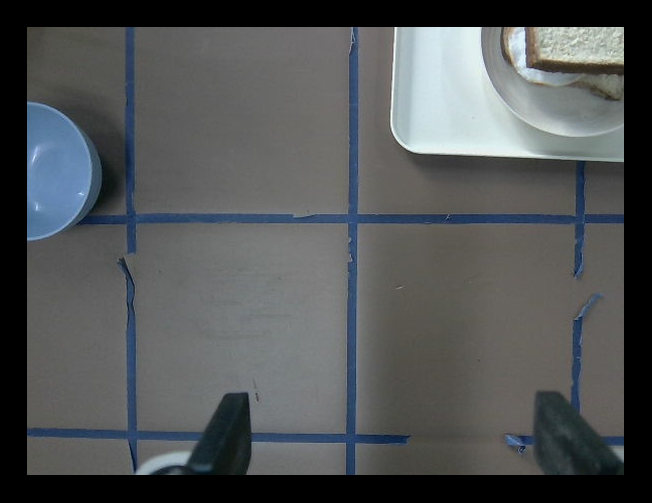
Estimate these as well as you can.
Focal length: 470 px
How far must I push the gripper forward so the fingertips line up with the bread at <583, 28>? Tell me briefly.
Looks like 28.0 centimeters.
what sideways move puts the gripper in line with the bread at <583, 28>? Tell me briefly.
19.1 centimeters to the right, more or less.
